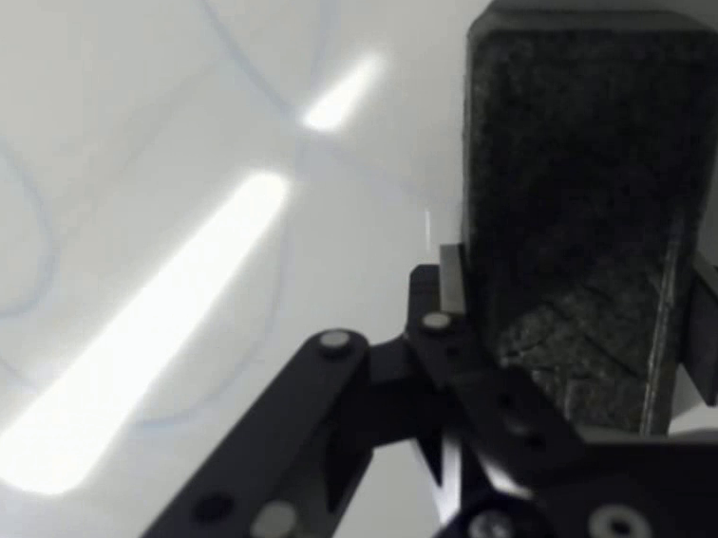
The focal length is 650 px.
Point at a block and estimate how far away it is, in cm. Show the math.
Pixel: (591, 167)
Endpoints: (464, 200), (698, 229)
Size in the image = √((698 - 464)² + (229 - 200)²) = 236 px
Real size ≈ 4.9 cm
Distance from the camera = focal length × real size / size in the image = 650 × 4.9 / 236 = 13.5 cm
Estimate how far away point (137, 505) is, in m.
0.217
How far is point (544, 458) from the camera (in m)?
0.085
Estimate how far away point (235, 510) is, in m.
0.083
